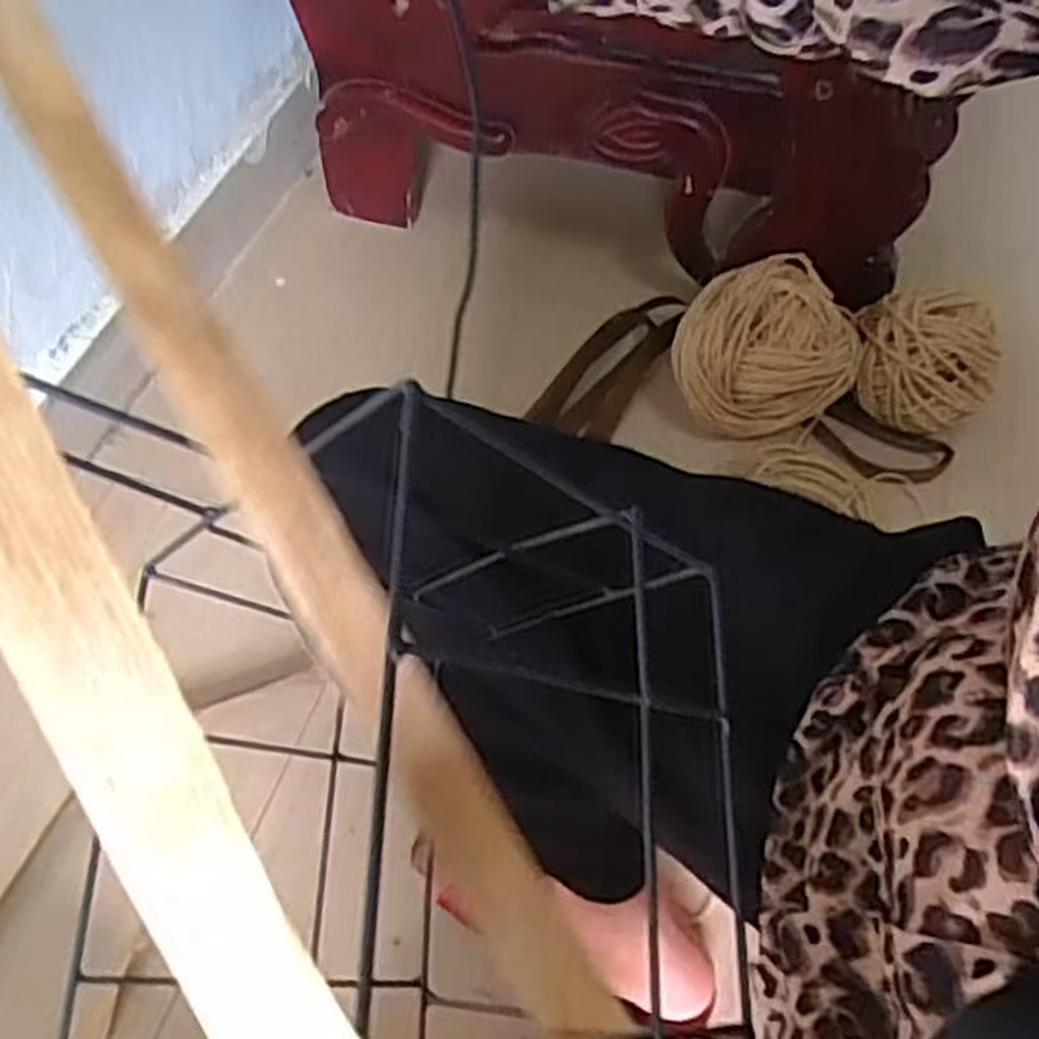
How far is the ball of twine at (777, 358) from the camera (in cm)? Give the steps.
Edges: (679, 392), (848, 313)
Physical size ~ 18.9 cm
Size in pixels = sqrt((848 - 679)**2 + (392 - 313)**2) = 187 px
Focal length ~ 970 px
Distance = focal length * physical size / size in pixels = 970 * 18.9 / 187 = 98.0 cm
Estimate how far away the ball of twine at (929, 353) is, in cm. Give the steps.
Edges: (928, 290), (928, 435)
Physical size ~ 14.7 cm
Size in pixels = 435 - 290 = 145 px
Distance = focal length * physical size / size in pixels = 970 * 14.7 / 145 = 98.3 cm
